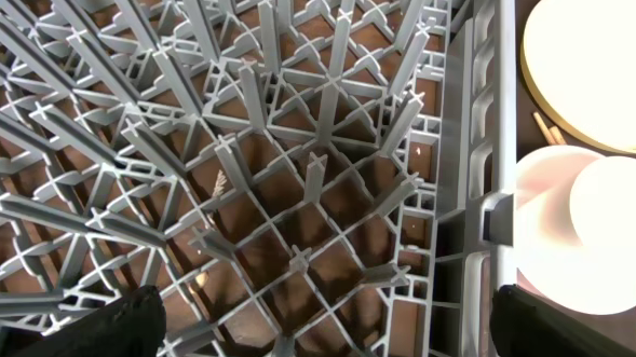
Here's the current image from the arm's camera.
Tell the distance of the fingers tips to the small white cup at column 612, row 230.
19.8 cm

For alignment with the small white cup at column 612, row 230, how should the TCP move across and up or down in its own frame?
right 16.7 cm, down 4.1 cm

